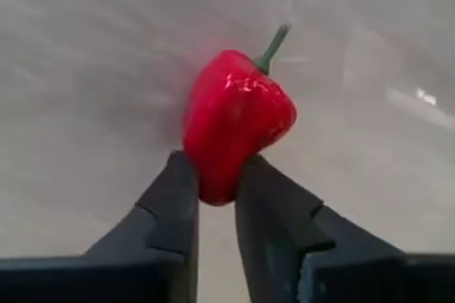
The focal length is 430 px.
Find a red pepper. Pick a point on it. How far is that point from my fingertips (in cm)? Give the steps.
Where the fingertips would meet: at (226, 168), depth ≈ 10.9 cm
Red pepper: at (242, 109), depth ≈ 9.7 cm
Ahead = object depth - fingertip depth = 9.7 - 10.9 = -1.2 cm
Right of the fingertips ≈ 0.3 cm
Down from the fingertips ≈ -1.6 cm
Total distance = √(ahead² + right² + down²) = √((-1.2)² + 0.3² + (-1.6)²) = 2.0 cm
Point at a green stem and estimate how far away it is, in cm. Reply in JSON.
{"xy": [268, 55], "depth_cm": 11.4}
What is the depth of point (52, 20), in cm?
10.7
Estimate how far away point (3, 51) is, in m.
0.109
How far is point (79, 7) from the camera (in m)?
0.106
